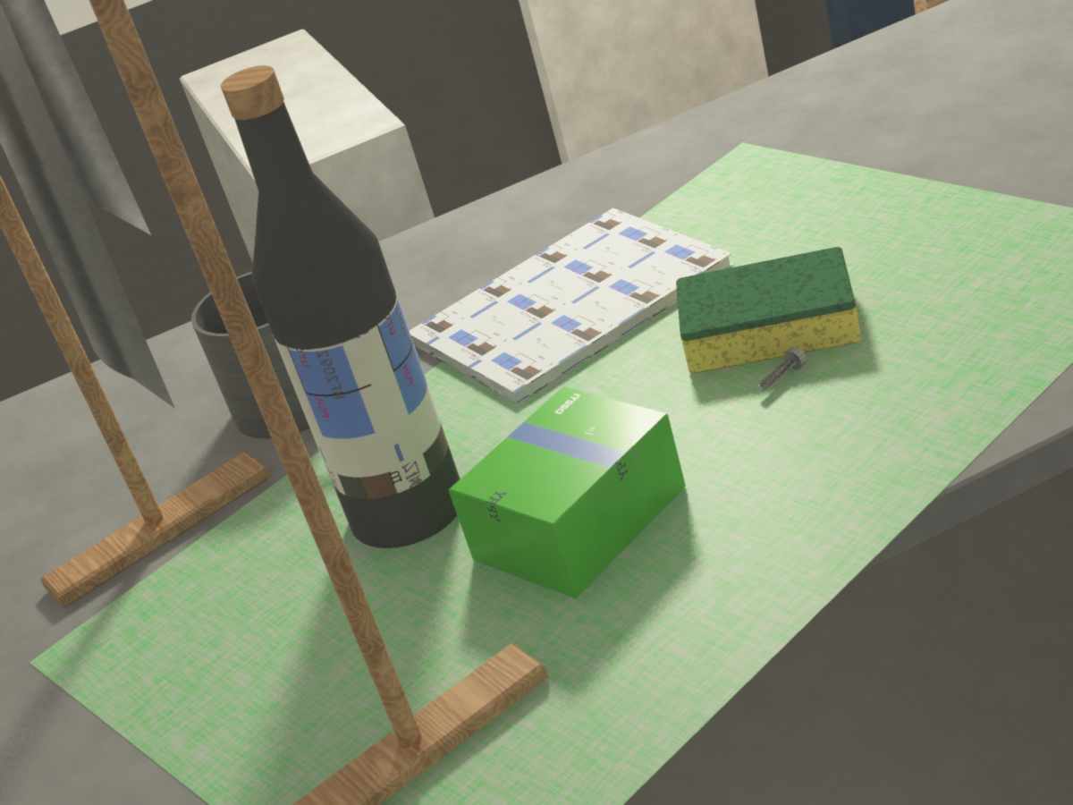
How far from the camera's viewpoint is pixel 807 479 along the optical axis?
0.967 metres

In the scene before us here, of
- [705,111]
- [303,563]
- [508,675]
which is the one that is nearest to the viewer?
[508,675]

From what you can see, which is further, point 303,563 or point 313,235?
point 303,563

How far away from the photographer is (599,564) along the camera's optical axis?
0.939m

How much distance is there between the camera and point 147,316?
11.287ft

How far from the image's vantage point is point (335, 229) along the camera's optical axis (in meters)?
0.911

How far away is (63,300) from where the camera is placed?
3605mm

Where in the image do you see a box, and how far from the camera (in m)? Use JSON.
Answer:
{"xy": [569, 489], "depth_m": 0.922}

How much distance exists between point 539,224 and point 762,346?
30.5 centimetres

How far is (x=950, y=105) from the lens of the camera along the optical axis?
130.9cm

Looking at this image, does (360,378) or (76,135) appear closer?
(76,135)

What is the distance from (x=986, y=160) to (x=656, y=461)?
1.414 feet

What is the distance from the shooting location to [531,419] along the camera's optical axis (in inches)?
38.89

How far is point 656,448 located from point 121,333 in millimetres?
314

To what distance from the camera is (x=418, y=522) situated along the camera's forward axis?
3.291 ft

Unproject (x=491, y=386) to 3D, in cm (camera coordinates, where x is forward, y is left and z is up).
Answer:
(113.3, 3.1, 1.1)

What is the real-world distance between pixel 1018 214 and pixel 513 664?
0.519 meters

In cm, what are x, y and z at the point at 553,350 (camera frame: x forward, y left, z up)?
(113.5, -1.2, 3.6)

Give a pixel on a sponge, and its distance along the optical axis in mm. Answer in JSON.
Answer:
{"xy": [766, 309], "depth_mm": 1067}
